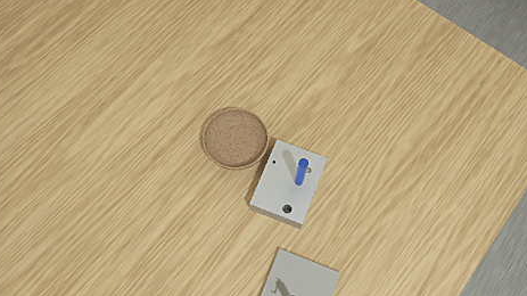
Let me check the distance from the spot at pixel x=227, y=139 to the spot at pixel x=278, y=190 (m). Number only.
0.114
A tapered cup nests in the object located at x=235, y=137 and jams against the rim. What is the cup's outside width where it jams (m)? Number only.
0.089
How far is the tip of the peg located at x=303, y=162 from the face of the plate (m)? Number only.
0.068
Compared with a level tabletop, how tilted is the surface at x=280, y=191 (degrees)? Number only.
0
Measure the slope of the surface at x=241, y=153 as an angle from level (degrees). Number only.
0
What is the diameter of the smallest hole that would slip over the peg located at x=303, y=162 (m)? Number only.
0.012
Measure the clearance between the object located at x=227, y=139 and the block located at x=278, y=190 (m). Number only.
0.008
